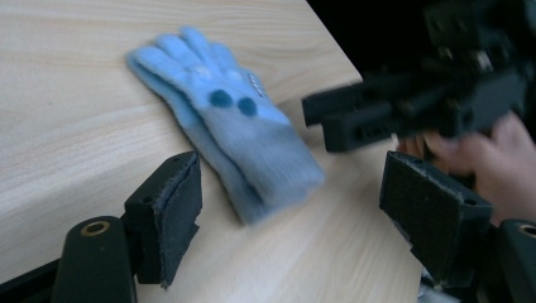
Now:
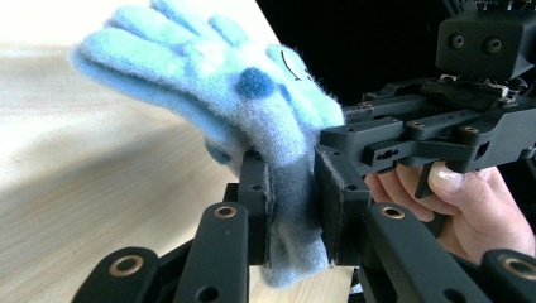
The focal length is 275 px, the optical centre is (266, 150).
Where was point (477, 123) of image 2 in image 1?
moved
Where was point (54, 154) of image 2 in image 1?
[85, 102]
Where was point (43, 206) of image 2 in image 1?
[72, 146]
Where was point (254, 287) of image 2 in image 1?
[300, 258]
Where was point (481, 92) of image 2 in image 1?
moved
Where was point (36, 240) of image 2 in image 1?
[63, 176]
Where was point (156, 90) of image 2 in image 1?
moved
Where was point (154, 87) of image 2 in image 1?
moved
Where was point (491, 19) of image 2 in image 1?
moved
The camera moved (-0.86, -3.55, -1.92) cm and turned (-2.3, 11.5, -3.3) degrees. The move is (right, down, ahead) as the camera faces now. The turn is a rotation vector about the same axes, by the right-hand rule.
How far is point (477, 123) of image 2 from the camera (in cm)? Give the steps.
In image 1: it moved, so can't triangulate
Depth by eye ≈ 13.0 cm
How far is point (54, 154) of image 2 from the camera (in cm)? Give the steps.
In image 1: (85, 102)
Lens distortion: small
Without the rotation = (85, 102) rotated by (2.3, -11.5, 3.3) degrees = (-6, 67)
Disparity in y = 67 - 154 = -87 px
Pixels from centre = 67 - 150 = -83 px
Depth = (focal length · move down - pixels from centre · move ahead) / disparity = (275 · (-3.55) - (-83) · (-1.92)) / (-87) = (-976.25 - 159.36) / (-87) = -1135.61 / (-87) = 13.1 cm
